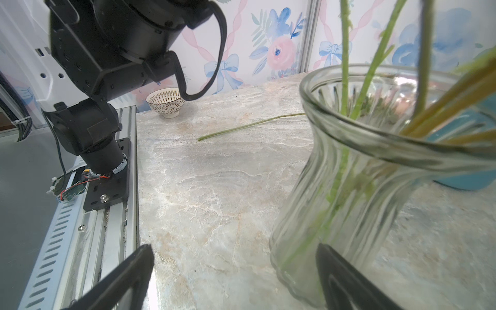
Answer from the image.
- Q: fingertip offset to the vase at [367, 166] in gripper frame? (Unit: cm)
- Right by 6.7 centimeters; up by 4.4 centimeters; forward by 1.2 centimeters.
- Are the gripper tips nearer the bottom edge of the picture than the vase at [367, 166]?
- Yes.
